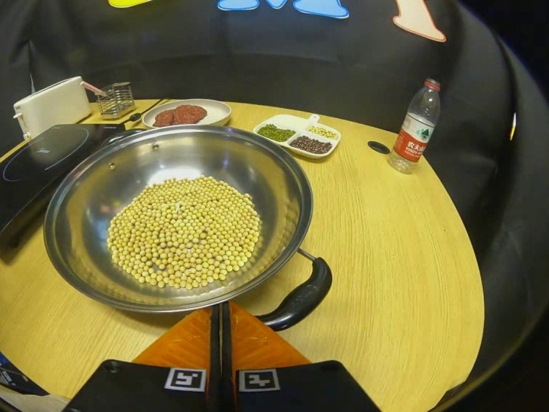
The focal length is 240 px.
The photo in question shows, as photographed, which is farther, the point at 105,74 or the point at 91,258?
the point at 105,74

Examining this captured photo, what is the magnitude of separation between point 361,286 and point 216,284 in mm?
159

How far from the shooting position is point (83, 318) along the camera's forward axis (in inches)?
5.75

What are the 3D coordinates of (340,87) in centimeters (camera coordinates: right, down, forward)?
(21.1, -38.3, 57.9)

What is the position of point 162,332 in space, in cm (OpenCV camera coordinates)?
(-9.5, 13.3, 16.5)

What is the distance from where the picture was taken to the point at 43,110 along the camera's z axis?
1.023ft

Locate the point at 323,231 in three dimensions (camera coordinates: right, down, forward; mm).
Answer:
(64, 36, 295)

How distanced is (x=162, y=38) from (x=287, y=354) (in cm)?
85.0

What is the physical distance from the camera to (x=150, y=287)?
185 millimetres

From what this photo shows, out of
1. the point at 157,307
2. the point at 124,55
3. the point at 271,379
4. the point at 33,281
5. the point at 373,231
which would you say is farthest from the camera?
the point at 124,55

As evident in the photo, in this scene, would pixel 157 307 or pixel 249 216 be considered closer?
pixel 157 307

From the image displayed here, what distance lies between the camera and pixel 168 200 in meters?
0.268

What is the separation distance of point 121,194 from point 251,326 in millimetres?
247

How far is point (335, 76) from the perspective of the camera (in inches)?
21.96

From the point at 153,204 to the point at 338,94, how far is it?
60.8 centimetres

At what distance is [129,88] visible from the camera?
0.496 meters

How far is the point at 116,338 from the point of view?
0.145m

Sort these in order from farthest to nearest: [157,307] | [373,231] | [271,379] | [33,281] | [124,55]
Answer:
[124,55]
[373,231]
[33,281]
[157,307]
[271,379]

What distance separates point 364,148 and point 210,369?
21.37 inches

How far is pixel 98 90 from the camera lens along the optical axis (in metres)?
0.414

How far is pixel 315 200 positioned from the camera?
342mm

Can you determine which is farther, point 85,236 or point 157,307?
point 85,236

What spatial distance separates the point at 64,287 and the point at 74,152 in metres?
0.259
